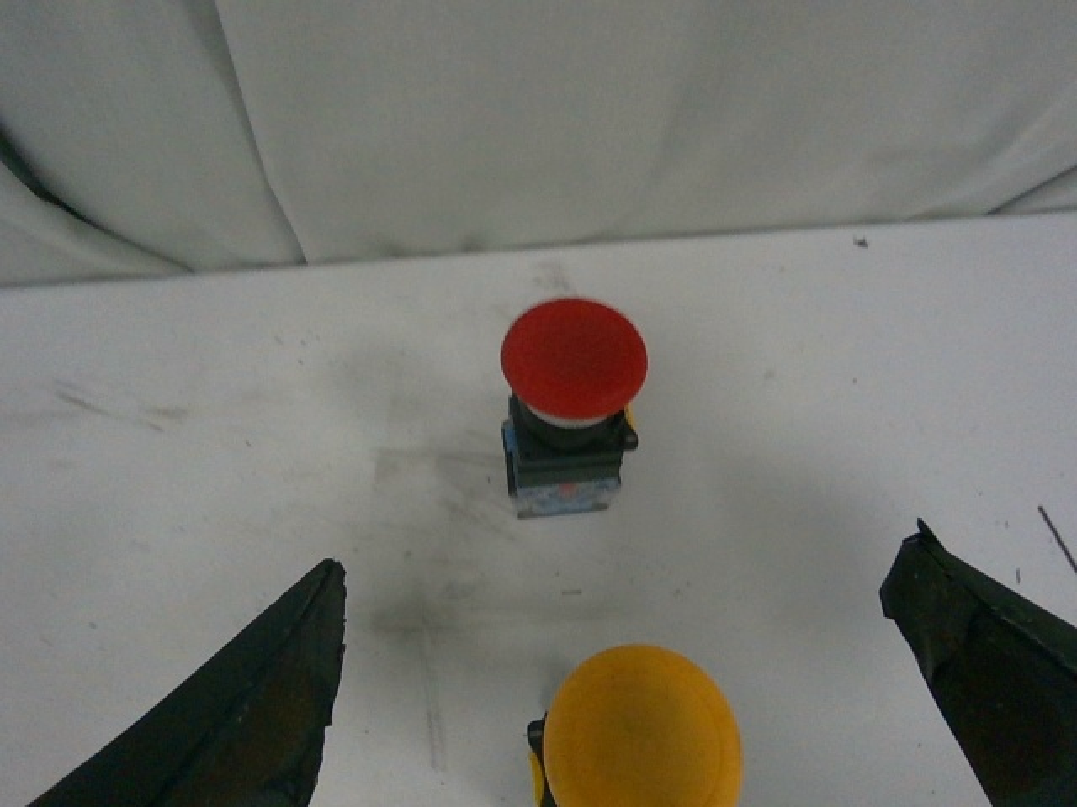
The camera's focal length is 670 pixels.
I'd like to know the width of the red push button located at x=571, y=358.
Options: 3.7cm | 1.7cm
3.7cm

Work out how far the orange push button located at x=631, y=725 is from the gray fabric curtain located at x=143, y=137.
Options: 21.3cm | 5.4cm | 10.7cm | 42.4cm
21.3cm

